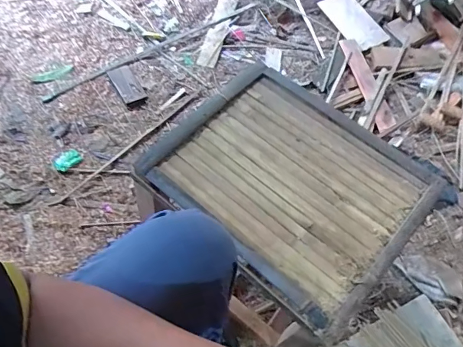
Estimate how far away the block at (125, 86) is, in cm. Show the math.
Edges: (116, 68), (138, 104)
True size ≈ 12.0 cm
Apparent size = √((138 − 116)² + (104 − 68)²) = 42 px
Focal length ≈ 410 px
Depth = focal length × true size / apparent size = 410 × 12.0 / 42 = 117.1 cm
